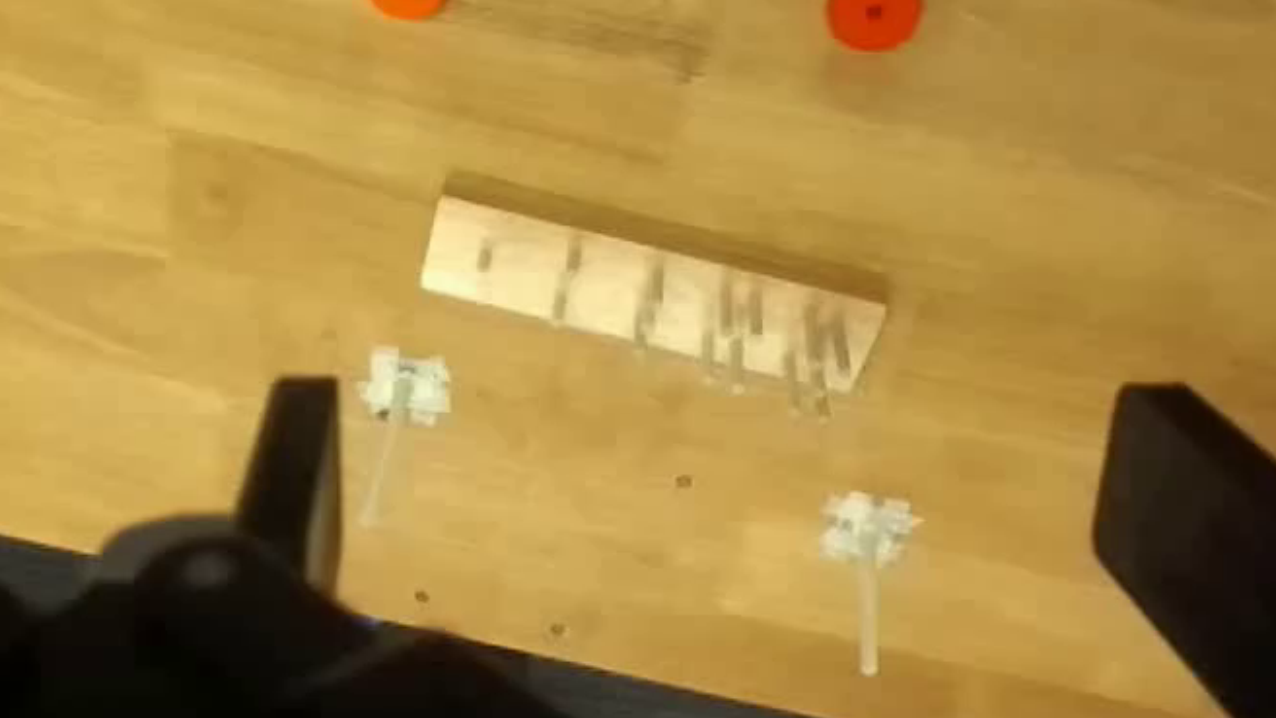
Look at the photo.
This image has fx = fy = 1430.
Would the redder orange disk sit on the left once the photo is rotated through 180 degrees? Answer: yes
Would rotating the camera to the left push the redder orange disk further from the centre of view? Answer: yes
